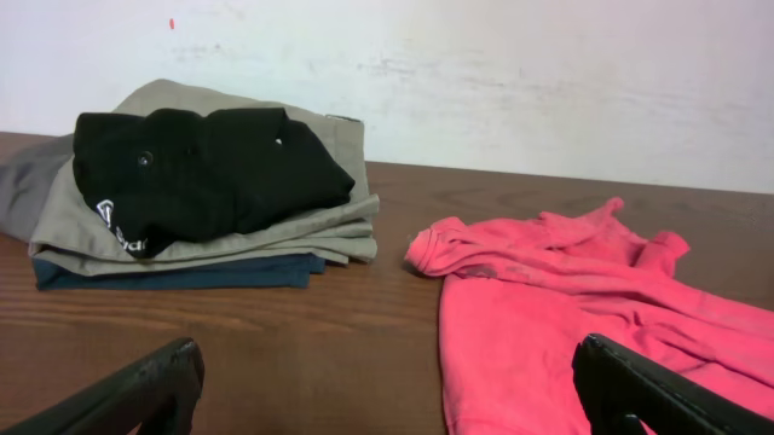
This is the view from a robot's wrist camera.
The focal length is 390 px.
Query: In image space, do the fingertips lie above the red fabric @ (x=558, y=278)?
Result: No
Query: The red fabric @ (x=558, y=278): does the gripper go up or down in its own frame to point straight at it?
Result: Down
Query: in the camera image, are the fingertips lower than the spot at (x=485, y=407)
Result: No
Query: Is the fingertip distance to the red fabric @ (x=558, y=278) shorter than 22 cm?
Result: No
